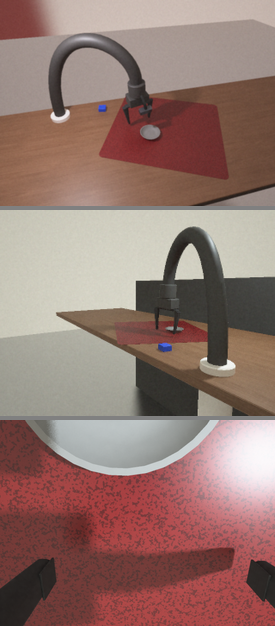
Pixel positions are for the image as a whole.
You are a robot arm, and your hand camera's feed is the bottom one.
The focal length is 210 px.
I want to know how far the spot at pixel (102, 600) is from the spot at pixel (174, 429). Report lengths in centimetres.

10.4

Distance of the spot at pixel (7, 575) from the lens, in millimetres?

127

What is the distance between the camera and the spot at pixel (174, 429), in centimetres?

9.0

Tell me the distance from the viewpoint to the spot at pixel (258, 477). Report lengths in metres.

0.104

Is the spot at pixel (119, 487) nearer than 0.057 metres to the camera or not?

no

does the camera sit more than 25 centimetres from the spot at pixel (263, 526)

no

